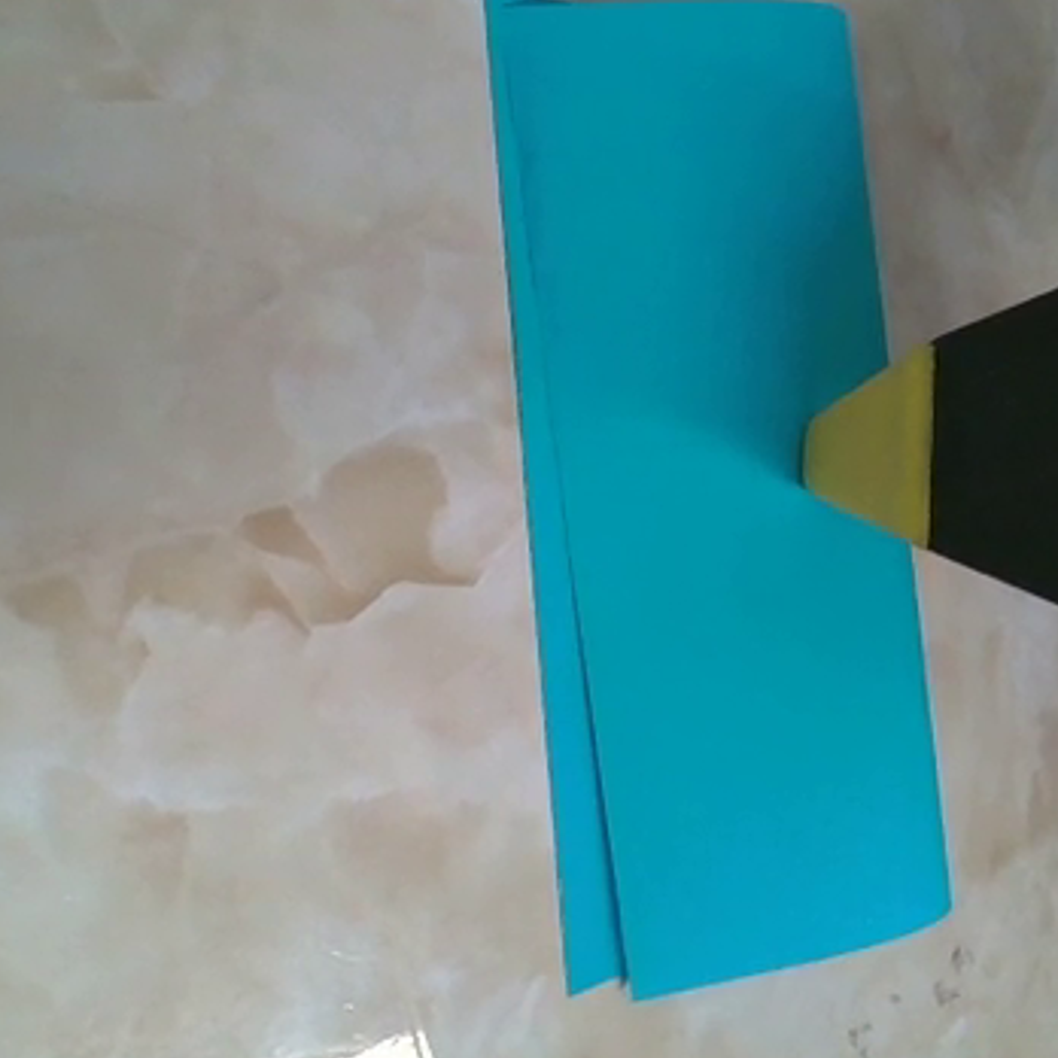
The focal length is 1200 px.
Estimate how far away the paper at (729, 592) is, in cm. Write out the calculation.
True span ≈ 20.6 cm
Endpoints: (679, 0), (761, 970)
Apparent span = √((761 - 679)² + (970 - 0)²) = 973 px
Depth = focal length × true span / apparent span = 1200 × 20.6 / 973 = 25.4 cm
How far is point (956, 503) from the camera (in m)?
0.203
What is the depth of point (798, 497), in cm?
26.1
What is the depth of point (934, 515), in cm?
20.5
